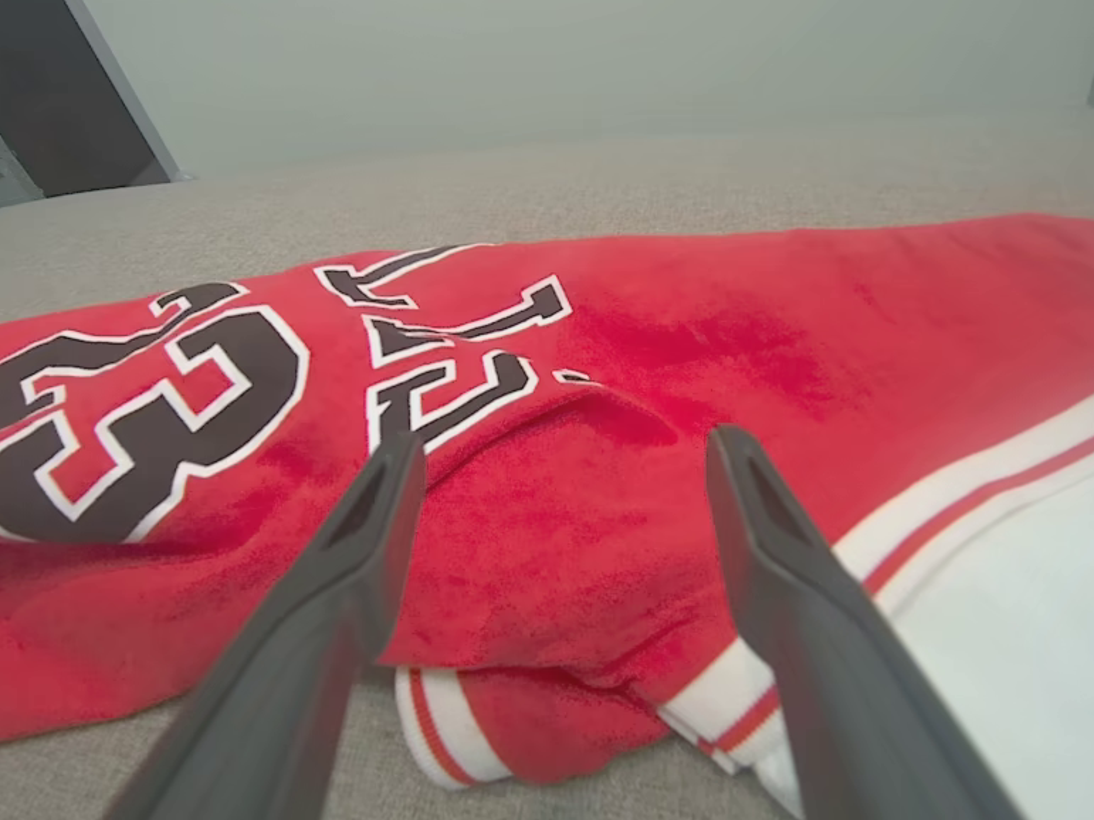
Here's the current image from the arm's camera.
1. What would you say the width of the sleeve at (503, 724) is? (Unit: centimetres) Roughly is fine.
2 cm.
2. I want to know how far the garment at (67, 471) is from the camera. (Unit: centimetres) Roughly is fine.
16 cm.
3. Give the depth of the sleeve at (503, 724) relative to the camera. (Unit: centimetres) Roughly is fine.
13 cm.
